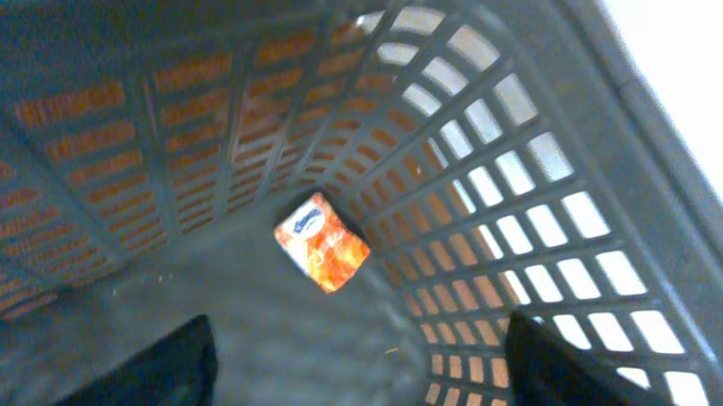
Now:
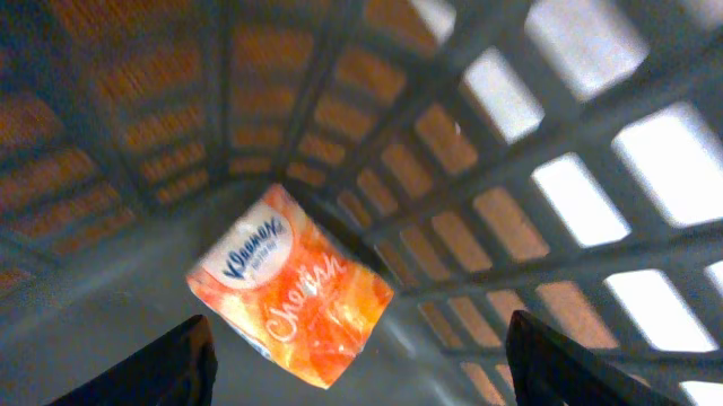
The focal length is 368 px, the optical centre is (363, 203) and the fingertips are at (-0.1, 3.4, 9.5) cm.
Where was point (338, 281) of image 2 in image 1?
[344, 241]
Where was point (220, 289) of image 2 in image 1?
[290, 237]
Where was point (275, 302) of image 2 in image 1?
[314, 246]
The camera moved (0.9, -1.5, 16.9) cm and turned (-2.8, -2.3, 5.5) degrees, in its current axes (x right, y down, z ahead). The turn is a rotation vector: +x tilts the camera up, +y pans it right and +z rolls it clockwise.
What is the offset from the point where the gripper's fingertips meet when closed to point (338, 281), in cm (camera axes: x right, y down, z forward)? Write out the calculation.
Match in image 1: (344, 241)
Lens distortion: small
Without the rotation = (344, 241) rotated by (2.8, 2.3, -5.5) degrees = (362, 224)
Shift in y = 224 - 281 = -57 px
Pixels from centre = 224 - 203 = 21 px
Depth = (focal length * move down - pixels from centre * move ahead) / shift = (368 * (-1.5) - 21 * 16.9) / (-57) = (-552 - 354.9) / (-57) = -906.9 / (-57) = 15.9 cm
Right of the camera = (x - centre x) * depth / focal length = (338 - 363) * 15.9 / 368 = -1.1 cm
Down from the camera = (y - centre y) * depth / focal length = (281 - 203) * 15.9 / 368 = 3.4 cm
From the fingertips = (right, down, depth) - fingertips = (-1.1, 3.4, 15.9) - (-0.1, 3.4, 9.5) = (-1.0, 0.0, 6.4) cm
Would closing now pinch that exact spot? no
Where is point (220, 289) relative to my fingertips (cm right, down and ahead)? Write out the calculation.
Match in image 1: (290, 237)
Lens distortion: small
Without the rotation = (290, 237) rotated by (2.8, 2.3, -5.5) degrees = (308, 225)
Shift in x = 308 - 220 = 88 px
Pixels from centre = 308 - 363 = -55 px
Depth = (focal length * move right - pixels from centre * move ahead) / shift = (368 * 0.9 - (-55) * 16.9) / 88 = (331.2 - (-929.5)) / 88 = 1260.7 / 88 = 14.3 cm
Right of the camera = (x - centre x) * depth / focal length = (220 - 363) * 14.3 / 368 = -5.6 cm
Down from the camera = (y - centre y) * depth / focal length = (289 - 203) * 14.3 / 368 = 3.3 cm
From the fingertips = (right, down, depth) - fingertips = (-5.6, 3.3, 14.3) - (-0.1, 3.4, 9.5) = (-5.5, -0.1, 4.8) cm
Would closing now pinch that exact spot? no
